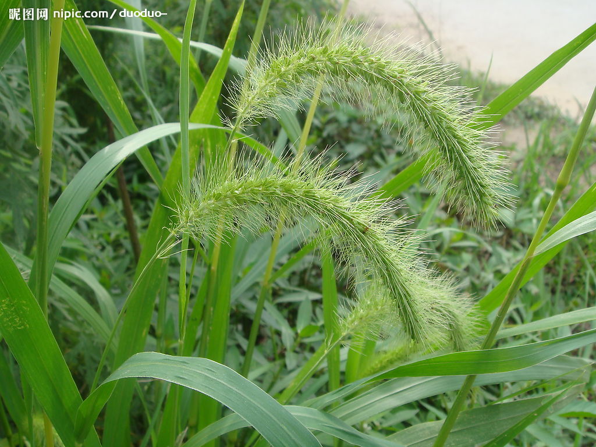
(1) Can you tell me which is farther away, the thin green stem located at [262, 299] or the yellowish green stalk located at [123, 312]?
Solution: the thin green stem
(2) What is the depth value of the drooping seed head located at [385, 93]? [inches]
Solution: 11.4 inches
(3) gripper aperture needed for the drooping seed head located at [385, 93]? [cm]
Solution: 2.6 centimeters
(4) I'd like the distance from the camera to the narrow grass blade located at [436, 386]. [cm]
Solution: 31.2 centimeters
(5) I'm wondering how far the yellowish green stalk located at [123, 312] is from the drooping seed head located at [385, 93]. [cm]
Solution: 12.6 centimeters
